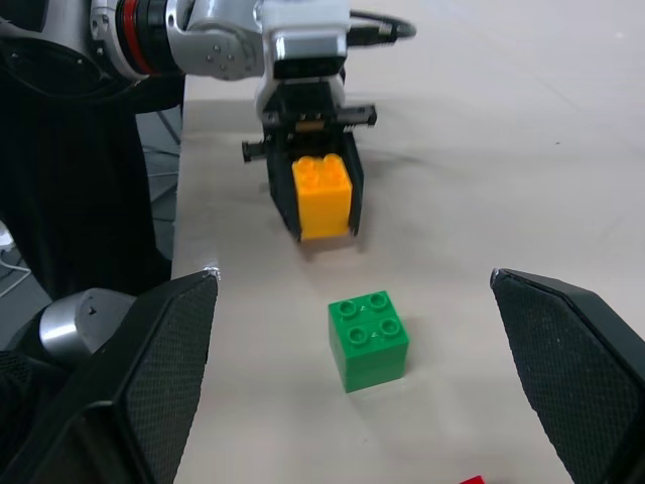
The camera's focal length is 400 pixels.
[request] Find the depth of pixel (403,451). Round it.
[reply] ~17 cm.
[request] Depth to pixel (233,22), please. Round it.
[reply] ~25 cm.
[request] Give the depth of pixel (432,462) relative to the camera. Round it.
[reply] ~17 cm.
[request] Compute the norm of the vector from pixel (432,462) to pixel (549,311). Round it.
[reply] ~12 cm.
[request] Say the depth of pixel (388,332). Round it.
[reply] ~18 cm.
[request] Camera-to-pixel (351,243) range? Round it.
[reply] ~26 cm.
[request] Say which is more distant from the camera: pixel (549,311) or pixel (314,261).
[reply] Pixel (314,261).
